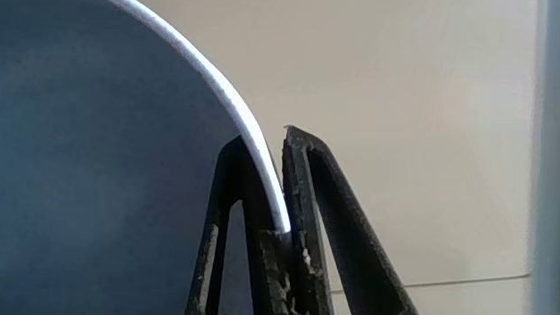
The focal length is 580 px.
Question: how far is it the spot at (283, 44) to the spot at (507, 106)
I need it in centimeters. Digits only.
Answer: 10.3

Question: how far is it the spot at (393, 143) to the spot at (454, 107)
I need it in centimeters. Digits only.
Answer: 3.2

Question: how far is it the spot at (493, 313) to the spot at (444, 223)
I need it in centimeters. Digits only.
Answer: 7.6

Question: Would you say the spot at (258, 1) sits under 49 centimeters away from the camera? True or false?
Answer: true

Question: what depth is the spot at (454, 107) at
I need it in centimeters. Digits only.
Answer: 26.7

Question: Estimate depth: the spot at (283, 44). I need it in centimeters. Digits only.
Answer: 25.1

